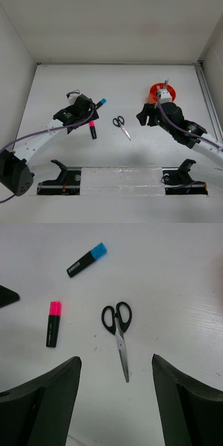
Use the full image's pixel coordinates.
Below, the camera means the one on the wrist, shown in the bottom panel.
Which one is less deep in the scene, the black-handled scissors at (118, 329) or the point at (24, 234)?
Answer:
the black-handled scissors at (118, 329)
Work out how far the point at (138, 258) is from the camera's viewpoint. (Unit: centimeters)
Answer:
38.3cm
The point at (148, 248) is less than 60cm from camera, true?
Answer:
yes
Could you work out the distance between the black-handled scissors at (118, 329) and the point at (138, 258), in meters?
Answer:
0.158m
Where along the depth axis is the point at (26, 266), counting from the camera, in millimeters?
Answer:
509mm
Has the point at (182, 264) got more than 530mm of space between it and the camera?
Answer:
no
